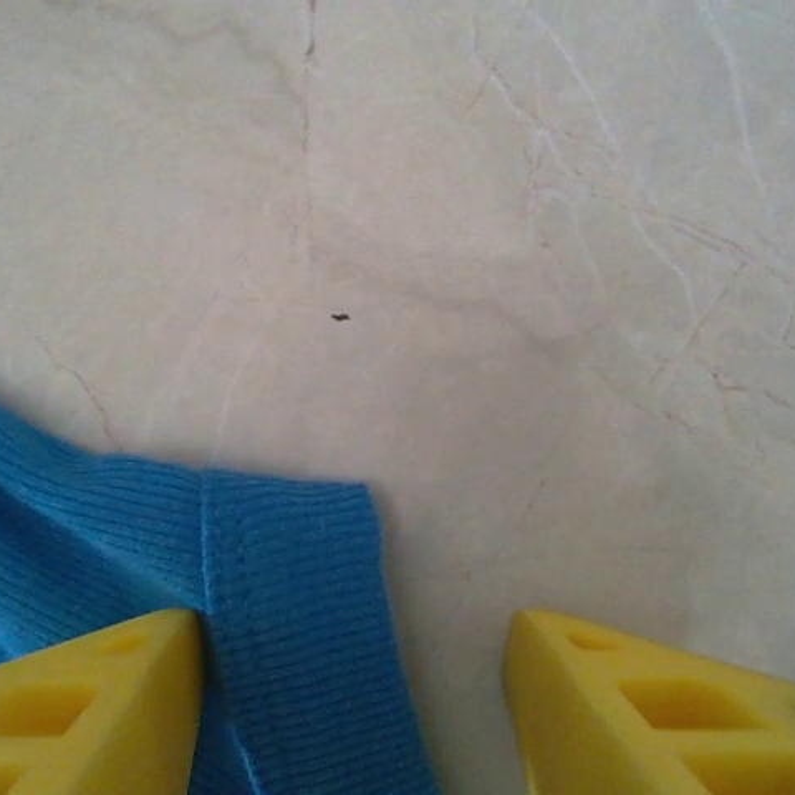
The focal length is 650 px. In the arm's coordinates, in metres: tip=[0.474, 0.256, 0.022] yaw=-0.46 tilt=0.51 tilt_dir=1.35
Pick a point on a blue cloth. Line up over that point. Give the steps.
Blue cloth: pixel (287, 580)
Spot straight below the gripper: (355, 645)
Error right in the picture ≈ -0.009 m
Error up in the picture ≈ 0.010 m
Picture right, in the arm's axes = (cos(yaw), sin(yaw)) = (cos(-0.46), sin(-0.46)) = (0.896, -0.444)
Picture up, in the arm's axes = (-sin(yaw), cos(yaw)) = (0.444, 0.896)
Move = error right × picture right + error up × picture up = -0.009 × (0.896, -0.444) + 0.010 × (0.444, 0.896) = (-0.004, 0.013) m
Target = tip + move = (0.474, 0.256) + (-0.004, 0.013) = (0.470, 0.269) m
Length of the move = √((-0.004)² + 0.013²) = 0.014 m
Lined up to begin with (within 0.02 m)? 0.014 < 0.02, so yes
